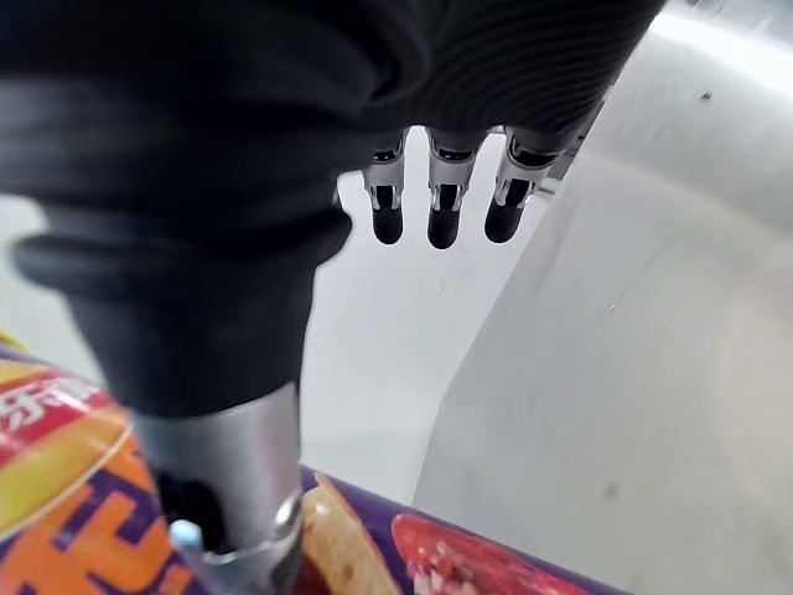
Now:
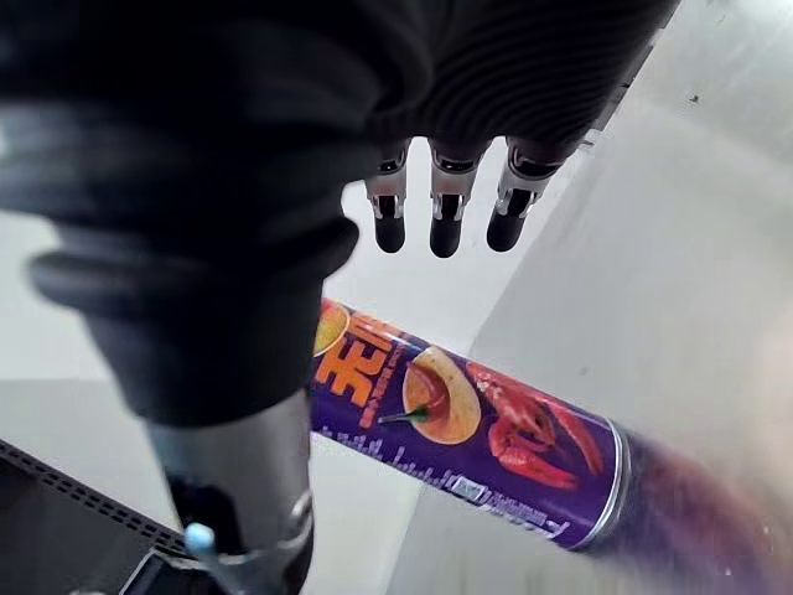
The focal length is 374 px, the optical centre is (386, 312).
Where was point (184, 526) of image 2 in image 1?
on the gripper
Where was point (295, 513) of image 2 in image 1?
on the gripper
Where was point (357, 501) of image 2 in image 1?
out of view
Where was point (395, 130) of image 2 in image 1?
on the gripper
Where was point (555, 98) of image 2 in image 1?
on the gripper
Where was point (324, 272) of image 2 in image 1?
on the gripper
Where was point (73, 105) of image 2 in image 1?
on the gripper
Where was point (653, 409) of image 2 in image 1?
out of view
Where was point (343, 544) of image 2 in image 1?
out of view
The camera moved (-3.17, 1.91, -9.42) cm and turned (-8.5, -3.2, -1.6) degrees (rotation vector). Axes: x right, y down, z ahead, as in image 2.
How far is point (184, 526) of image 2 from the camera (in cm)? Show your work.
In image 1: it moves with the camera, so can't triangulate
Estimated depth ≈ 7.5 cm
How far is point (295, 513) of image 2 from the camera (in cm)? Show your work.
In image 1: it moves with the camera, so can't triangulate
Estimated depth ≈ 7.8 cm
